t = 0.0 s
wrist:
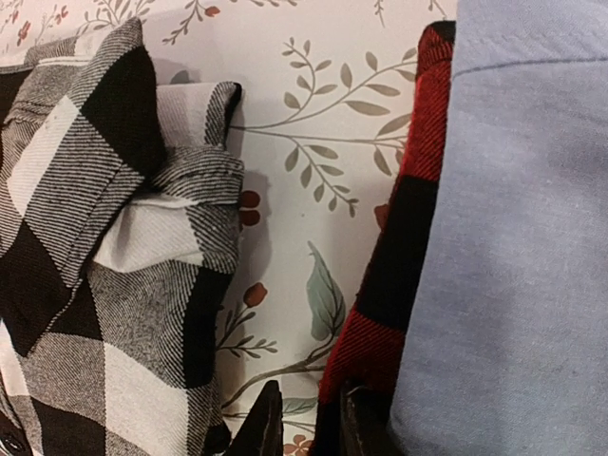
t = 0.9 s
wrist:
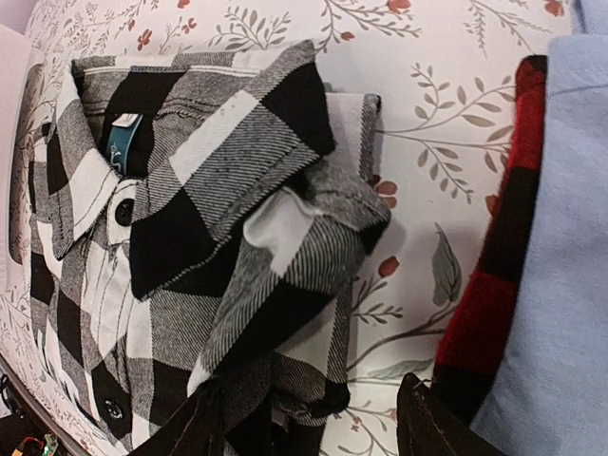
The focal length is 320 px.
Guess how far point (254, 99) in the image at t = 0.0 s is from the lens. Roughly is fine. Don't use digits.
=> One hundred one millimetres.
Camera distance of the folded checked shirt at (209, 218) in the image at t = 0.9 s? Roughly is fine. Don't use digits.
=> One hundred three millimetres.
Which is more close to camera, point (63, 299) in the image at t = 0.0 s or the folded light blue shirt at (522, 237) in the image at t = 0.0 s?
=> The folded light blue shirt at (522, 237) in the image at t = 0.0 s.
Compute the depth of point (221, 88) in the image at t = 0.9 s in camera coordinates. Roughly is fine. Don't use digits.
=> One hundred twenty millimetres.
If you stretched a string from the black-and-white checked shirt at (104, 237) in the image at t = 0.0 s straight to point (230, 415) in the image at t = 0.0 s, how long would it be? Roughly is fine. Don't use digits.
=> Eighty-six millimetres.
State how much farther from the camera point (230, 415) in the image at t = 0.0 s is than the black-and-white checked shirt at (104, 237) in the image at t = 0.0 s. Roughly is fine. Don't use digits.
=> Forty-two millimetres.
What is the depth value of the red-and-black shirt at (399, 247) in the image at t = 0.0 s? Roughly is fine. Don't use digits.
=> Seventy-five millimetres.
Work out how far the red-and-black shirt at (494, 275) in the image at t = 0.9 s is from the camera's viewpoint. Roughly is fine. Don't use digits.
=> Ninety-three millimetres.
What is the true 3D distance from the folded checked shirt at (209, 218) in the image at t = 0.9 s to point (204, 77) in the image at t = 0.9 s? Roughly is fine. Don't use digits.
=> Sixty-seven millimetres.
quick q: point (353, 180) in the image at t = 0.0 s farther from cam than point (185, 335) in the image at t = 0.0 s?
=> Yes.
